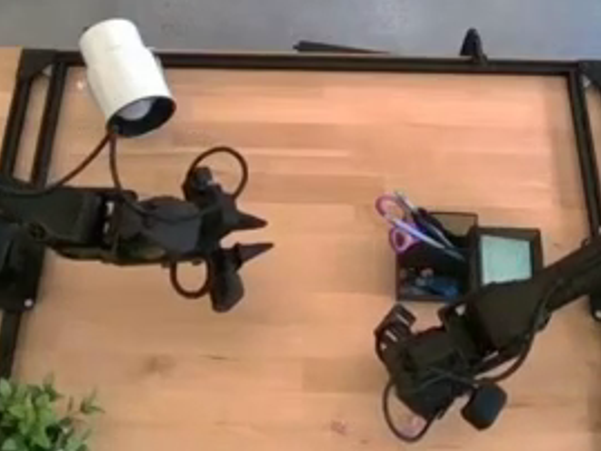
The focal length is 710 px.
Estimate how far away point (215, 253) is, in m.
0.876
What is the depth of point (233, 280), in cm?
83.7
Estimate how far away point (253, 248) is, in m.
0.900
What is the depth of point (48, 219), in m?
0.760
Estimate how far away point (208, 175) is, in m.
0.902
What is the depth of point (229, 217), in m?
0.818
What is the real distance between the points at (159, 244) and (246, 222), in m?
0.198
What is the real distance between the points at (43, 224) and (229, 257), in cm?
22.0
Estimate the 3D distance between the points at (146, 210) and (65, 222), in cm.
9.6
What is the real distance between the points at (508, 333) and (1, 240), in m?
0.639
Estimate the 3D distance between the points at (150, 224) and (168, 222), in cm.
2.0
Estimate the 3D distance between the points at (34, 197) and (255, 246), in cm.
27.7
